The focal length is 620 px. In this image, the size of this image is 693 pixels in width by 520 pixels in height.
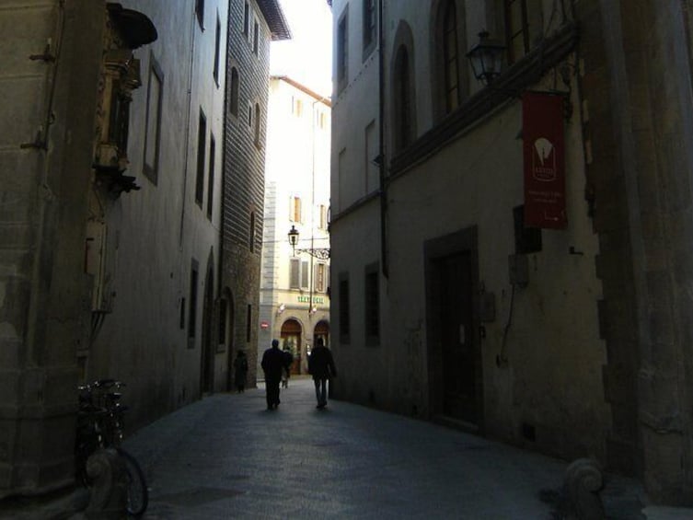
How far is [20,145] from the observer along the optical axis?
16.5 ft

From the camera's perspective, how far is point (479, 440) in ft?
29.1

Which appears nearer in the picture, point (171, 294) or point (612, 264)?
point (612, 264)

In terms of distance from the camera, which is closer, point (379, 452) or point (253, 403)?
point (379, 452)

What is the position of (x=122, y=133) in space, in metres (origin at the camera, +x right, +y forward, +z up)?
(-2.72, 7.44, 1.53)

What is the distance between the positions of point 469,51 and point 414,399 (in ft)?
20.8

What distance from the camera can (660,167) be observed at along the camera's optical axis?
4867mm

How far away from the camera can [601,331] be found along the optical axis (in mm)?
6722

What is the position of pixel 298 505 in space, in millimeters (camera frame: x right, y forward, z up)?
(-397, 5109, -2037)

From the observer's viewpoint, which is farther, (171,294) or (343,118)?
(343,118)

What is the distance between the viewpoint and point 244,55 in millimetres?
21730

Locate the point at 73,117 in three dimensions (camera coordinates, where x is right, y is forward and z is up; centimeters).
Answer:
(-233, 522, 122)

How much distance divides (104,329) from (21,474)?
3166mm

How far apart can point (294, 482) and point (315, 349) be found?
7.81 meters

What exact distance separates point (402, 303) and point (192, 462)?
645cm

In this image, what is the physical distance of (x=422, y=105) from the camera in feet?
39.5

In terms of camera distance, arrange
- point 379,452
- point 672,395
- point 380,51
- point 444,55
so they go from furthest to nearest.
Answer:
point 380,51 → point 444,55 → point 379,452 → point 672,395

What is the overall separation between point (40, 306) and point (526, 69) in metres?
6.49

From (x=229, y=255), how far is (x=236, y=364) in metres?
3.53

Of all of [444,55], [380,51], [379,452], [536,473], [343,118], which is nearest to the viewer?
[536,473]

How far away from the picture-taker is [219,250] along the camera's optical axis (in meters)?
18.8

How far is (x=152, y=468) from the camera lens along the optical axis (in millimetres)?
6630

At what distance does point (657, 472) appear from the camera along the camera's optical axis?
469 centimetres
